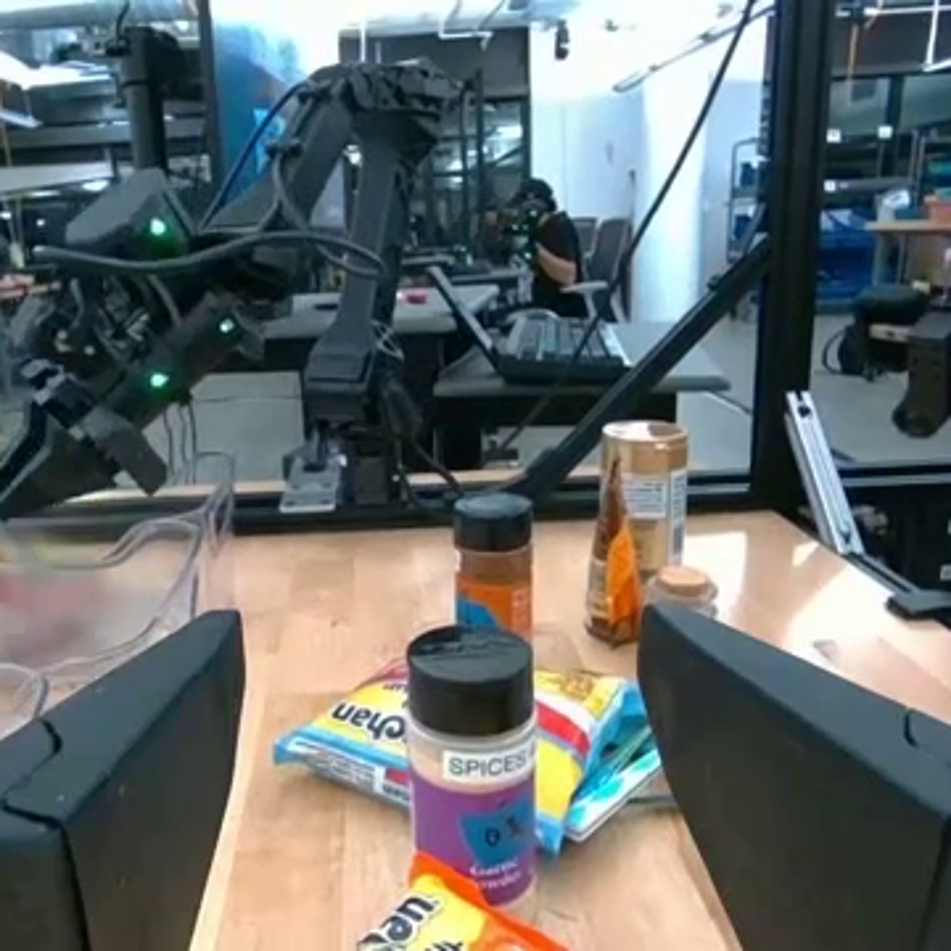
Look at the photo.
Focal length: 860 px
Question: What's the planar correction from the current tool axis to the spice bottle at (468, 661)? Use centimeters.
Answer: right: 2.8 cm and down: 10.2 cm

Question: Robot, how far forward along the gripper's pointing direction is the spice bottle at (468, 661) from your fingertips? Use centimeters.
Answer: 15.8 cm

